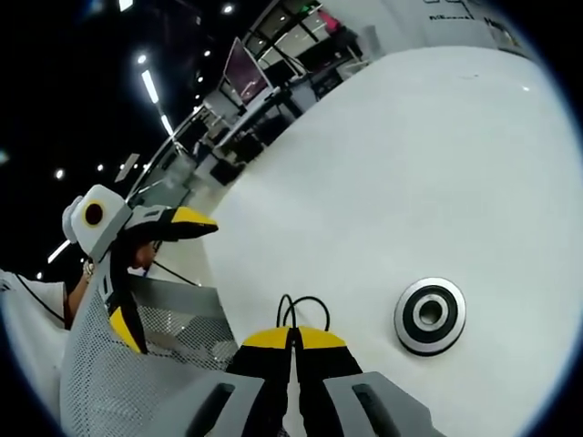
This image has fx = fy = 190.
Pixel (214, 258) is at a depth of 31.1cm.
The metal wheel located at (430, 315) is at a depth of 7.6cm.
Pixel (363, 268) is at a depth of 13.8cm.
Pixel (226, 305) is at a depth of 21.5cm.
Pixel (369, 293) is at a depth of 12.3cm.
